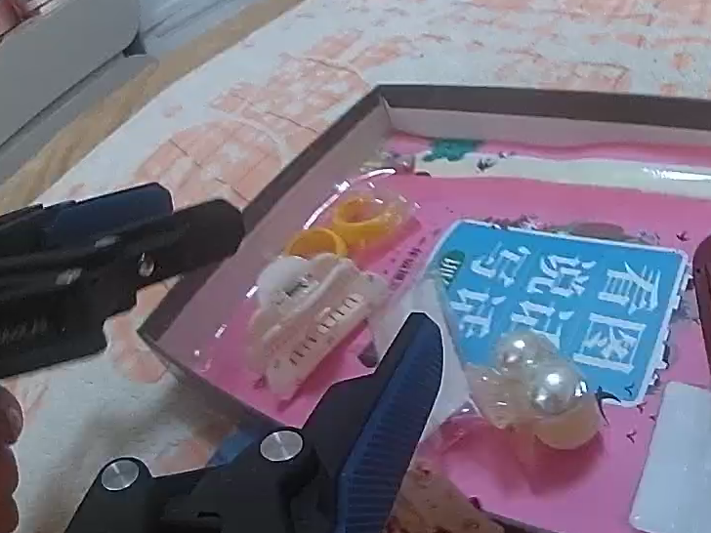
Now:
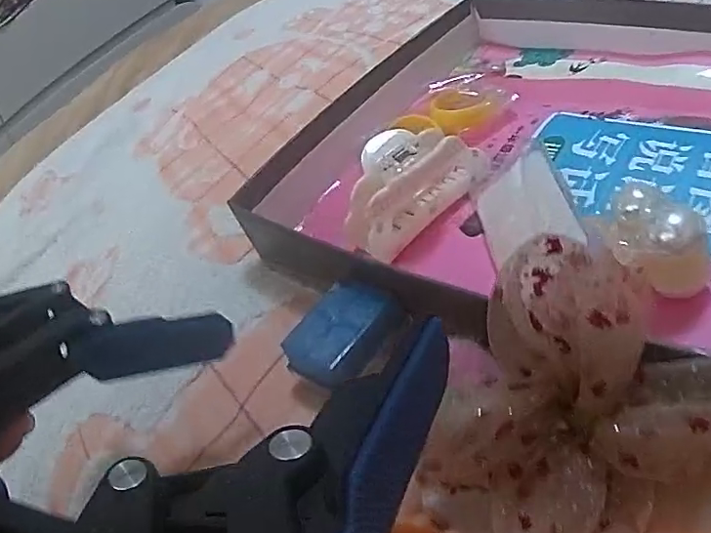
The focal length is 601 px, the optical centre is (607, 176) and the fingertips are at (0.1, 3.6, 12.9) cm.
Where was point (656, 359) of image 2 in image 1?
out of view
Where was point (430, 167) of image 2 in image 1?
[323, 298]
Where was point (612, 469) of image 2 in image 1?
out of view
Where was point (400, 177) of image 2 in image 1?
[293, 312]
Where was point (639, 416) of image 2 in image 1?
out of view
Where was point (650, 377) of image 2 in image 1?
out of view
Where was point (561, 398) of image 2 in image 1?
out of view
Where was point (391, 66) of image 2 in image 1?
[301, 165]
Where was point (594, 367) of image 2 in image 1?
out of view
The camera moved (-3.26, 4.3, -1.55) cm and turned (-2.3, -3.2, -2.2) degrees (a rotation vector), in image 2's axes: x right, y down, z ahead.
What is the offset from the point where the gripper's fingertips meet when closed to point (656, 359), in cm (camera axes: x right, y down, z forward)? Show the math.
In image 1: out of view, so can't triangulate
Depth by eye ≈ 16.6 cm
Right of the camera ≈ 1.4 cm
Down from the camera ≈ 5.3 cm
From the fingertips = (right, down, depth) - fingertips = (1.4, 5.3, 16.6) - (0.1, 3.6, 12.9) = (1.3, 1.7, 3.7) cm
Between the fingers? no
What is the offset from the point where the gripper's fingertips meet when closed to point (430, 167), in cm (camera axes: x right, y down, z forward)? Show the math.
In image 1: (323, 298)
Lens distortion: too large to triangulate
Depth by eye ≈ 25.5 cm
Right of the camera ≈ -7.8 cm
Down from the camera ≈ -0.4 cm
From the fingertips = (right, down, depth) - fingertips = (-7.8, -0.4, 25.5) - (0.1, 3.6, 12.9) = (-7.9, -4.0, 12.6) cm
Between the fingers? no
